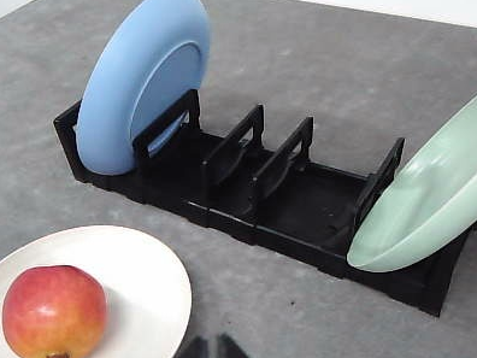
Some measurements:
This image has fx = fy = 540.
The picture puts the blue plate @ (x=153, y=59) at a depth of 47 centimetres.
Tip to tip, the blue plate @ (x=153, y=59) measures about 18 centimetres.
